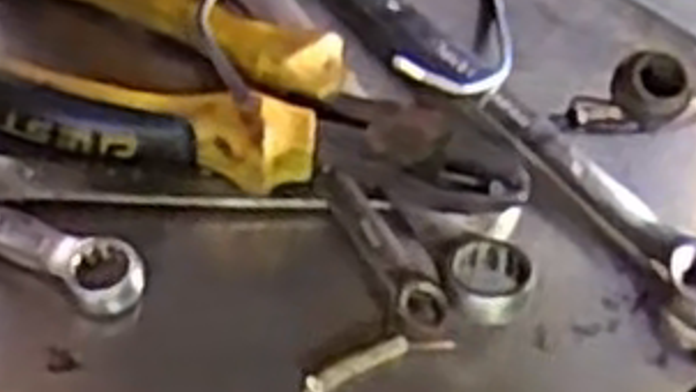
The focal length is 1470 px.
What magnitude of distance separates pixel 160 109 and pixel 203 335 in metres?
0.056

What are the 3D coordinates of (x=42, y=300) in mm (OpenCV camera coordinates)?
(-73, 25, 352)

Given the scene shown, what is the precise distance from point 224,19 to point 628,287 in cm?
12.1

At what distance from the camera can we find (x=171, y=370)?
1.122 ft

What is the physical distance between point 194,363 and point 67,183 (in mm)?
55

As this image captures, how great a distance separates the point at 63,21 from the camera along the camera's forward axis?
40.1 cm

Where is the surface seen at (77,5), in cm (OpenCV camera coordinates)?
(-7.5, -5.2, 40.1)

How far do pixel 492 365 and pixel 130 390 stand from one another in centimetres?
8.8

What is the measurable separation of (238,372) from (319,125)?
0.207ft

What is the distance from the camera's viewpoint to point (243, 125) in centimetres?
35.1

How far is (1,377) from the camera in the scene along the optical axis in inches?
13.08

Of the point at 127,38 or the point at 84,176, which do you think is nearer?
the point at 84,176

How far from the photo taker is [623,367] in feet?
1.192

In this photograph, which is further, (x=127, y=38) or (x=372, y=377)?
(x=127, y=38)

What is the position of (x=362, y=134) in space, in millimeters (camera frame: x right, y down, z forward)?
(4, -15, 359)

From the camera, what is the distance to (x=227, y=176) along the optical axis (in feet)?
1.182

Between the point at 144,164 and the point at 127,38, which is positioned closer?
the point at 144,164

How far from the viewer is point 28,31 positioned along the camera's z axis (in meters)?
0.400

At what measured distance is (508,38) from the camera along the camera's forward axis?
42.4 centimetres

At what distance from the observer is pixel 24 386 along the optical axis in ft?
1.090

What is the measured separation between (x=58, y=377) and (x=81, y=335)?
1.4 cm
